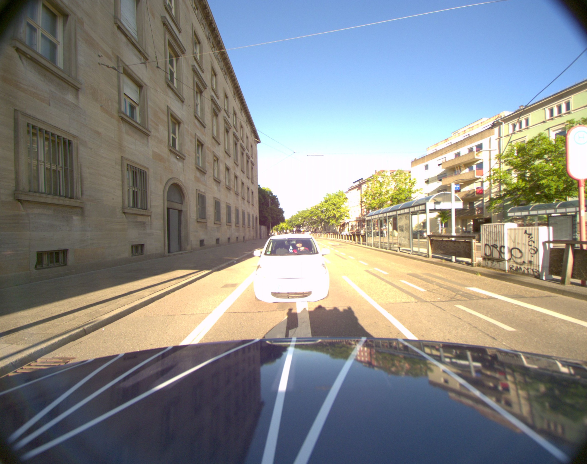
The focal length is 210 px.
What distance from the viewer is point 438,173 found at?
122 feet

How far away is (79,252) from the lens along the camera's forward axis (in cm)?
709

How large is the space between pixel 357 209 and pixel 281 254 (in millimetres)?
62791

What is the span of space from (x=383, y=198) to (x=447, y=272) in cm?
3527

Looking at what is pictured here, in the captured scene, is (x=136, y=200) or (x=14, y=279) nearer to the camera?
(x=14, y=279)

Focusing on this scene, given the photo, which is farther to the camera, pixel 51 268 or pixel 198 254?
pixel 198 254

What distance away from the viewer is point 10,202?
5.38 meters

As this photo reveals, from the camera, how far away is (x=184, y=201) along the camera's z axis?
45.8 feet

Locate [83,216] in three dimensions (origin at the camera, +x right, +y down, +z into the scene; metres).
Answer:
(-7.41, -0.64, 7.26)

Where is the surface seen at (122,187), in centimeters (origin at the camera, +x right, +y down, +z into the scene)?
(-740, -203, 886)

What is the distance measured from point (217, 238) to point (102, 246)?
11.4m

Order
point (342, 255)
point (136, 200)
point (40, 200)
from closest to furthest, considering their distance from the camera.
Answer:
1. point (40, 200)
2. point (136, 200)
3. point (342, 255)

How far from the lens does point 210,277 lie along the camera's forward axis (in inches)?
322

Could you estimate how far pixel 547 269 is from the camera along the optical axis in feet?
17.0

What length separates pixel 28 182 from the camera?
598 centimetres

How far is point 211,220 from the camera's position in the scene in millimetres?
18253

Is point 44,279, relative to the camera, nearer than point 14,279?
No

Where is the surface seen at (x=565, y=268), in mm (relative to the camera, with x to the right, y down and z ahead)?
(6158, 777, 4682)

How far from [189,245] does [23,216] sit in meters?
8.70

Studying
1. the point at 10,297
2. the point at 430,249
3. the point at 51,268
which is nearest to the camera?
the point at 10,297

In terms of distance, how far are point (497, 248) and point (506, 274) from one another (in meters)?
0.79

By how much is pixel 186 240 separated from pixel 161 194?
3.75 m

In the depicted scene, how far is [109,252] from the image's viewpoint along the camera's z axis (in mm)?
8261
